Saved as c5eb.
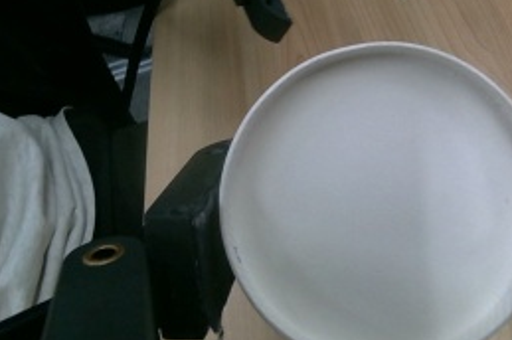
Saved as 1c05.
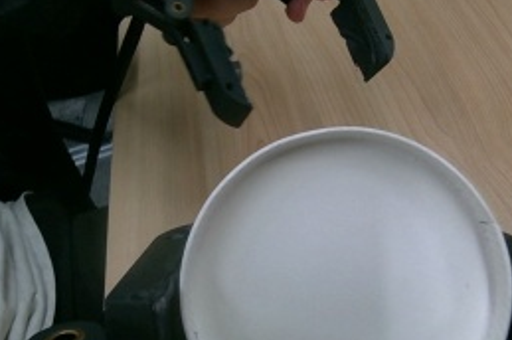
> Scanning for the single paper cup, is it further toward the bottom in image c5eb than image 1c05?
No
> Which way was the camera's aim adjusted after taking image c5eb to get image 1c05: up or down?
Up
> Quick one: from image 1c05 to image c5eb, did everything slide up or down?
Up
